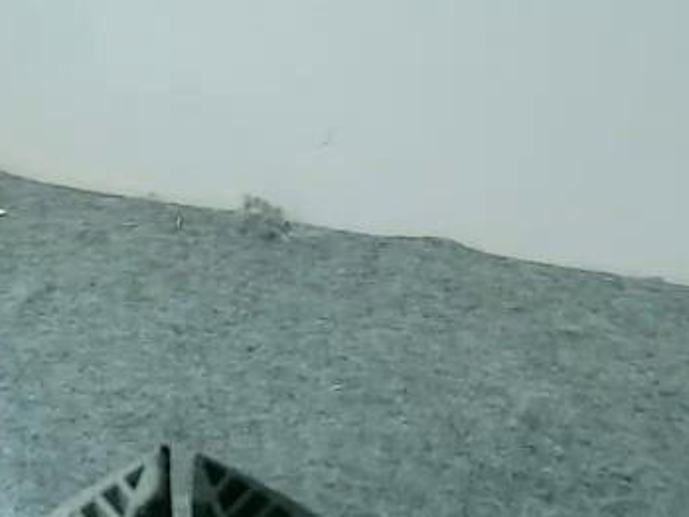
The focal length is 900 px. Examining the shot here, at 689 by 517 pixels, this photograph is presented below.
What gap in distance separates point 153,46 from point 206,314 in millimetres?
168

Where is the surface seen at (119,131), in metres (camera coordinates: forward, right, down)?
(0.555, -0.141, -0.080)

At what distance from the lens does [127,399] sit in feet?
1.315

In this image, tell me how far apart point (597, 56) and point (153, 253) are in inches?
9.88

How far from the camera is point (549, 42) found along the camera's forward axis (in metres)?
0.471

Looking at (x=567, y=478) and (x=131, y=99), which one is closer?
(x=567, y=478)

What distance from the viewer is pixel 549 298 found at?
0.494m

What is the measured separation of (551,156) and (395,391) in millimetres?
166

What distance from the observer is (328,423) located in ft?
1.322

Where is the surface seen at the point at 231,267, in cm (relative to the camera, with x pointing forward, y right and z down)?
(49.0, -6.2, 0.5)

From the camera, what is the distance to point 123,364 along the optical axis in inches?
16.55

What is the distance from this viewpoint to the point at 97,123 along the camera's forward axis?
0.556m

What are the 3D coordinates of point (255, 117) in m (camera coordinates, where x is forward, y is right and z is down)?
(0.530, -0.052, -0.083)

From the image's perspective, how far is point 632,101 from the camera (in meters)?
0.478

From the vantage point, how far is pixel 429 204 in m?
0.538

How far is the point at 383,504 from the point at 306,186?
237mm

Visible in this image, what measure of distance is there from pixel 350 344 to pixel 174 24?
209 mm

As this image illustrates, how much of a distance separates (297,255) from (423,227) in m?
0.086

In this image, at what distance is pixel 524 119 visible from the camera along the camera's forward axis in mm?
497
